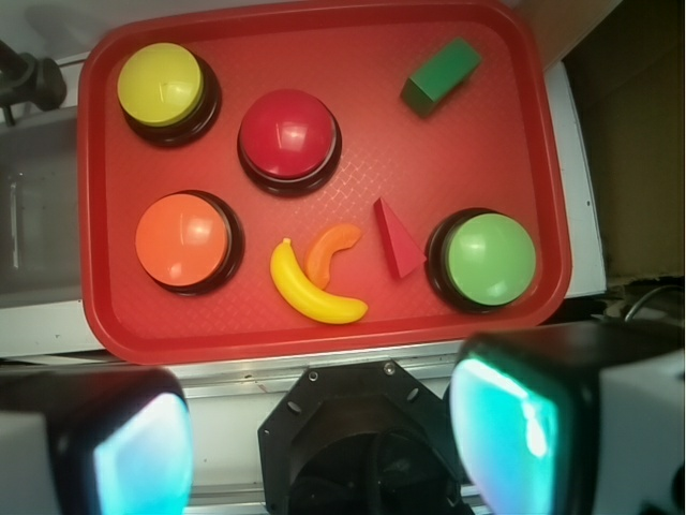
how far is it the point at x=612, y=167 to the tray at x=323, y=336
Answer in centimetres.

29.7 cm

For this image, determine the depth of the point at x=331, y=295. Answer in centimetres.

28.4 cm

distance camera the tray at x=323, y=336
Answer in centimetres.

28.4 cm

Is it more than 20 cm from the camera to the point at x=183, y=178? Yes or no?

yes

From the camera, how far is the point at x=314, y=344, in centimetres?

28.2 cm

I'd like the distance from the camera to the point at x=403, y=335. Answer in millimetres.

282 mm

